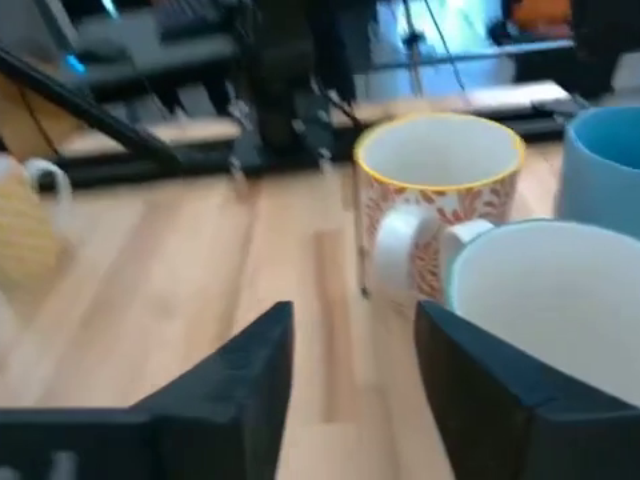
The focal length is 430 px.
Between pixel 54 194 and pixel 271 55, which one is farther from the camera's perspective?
pixel 54 194

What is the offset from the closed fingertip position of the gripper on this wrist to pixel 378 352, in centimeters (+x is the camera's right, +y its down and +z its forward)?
(3.1, 6.2, 19.8)

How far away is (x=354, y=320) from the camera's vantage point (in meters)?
0.33

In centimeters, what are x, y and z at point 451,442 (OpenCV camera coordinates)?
(2.6, 4.0, 8.4)

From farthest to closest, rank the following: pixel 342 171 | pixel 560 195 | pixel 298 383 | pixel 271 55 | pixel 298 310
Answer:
pixel 342 171 > pixel 271 55 > pixel 298 310 > pixel 298 383 > pixel 560 195

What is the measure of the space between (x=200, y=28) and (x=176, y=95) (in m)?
0.17

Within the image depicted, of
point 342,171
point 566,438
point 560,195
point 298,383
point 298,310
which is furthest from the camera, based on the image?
point 342,171

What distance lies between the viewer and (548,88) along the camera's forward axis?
591mm

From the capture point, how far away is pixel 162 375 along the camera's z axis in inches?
12.29

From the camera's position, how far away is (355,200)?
463 millimetres

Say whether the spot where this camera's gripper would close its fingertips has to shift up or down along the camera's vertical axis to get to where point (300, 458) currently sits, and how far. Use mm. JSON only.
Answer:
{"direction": "down", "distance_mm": 111}

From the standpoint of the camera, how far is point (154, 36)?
900mm

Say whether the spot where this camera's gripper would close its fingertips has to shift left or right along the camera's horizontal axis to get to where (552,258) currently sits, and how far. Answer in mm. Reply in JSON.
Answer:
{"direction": "right", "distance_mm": 73}

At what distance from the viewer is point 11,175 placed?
0.37m

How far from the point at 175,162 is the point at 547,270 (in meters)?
0.47

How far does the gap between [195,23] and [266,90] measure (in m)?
0.48

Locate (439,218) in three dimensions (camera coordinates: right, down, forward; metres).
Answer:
(0.056, -0.010, 0.201)

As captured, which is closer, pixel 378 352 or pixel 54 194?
pixel 378 352

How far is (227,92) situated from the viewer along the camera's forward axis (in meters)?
0.80

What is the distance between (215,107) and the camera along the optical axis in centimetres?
81.1

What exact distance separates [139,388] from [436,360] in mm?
276

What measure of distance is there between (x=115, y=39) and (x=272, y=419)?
1.05 meters

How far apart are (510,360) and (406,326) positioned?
0.26m

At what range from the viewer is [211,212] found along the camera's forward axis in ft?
1.56

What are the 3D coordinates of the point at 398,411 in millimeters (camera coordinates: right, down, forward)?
(49, 108, 271)

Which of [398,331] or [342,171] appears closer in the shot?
[398,331]

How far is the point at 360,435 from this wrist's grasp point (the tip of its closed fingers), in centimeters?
18.3
